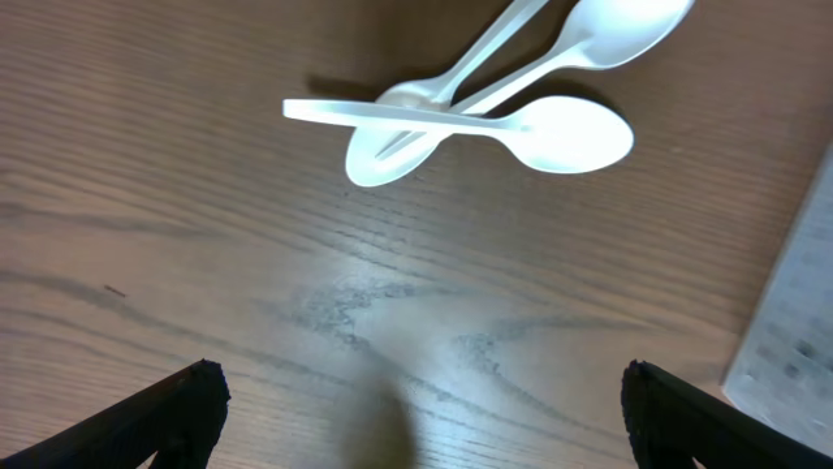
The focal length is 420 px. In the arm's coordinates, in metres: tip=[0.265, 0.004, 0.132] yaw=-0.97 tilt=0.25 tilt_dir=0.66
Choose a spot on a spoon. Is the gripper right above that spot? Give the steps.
Spoon: pixel (568, 137)
Where the gripper would land: (421, 241)
Gap right in the picture ≈ 0.073 m
Gap up in the picture ≈ 0.058 m
Picture right, in the arm's axes = (cos(yaw), sin(yaw)) = (cos(-0.97), sin(-0.97)) = (0.565, -0.825)
Picture up, in the arm's axes = (-sin(yaw), cos(yaw)) = (0.825, 0.565)
Move = gap right × picture right + gap up × picture up = 0.073 × (0.565, -0.825) + 0.058 × (0.825, 0.565) = (0.089, -0.027) m
Goal = tip + move = (0.265, 0.004) + (0.089, -0.027) = (0.354, -0.023) m
Length of the move = √(0.089² + (-0.027)²) = 0.093 m
Lined up (within 0.02 m)? 0.093 ≥ 0.02, so no
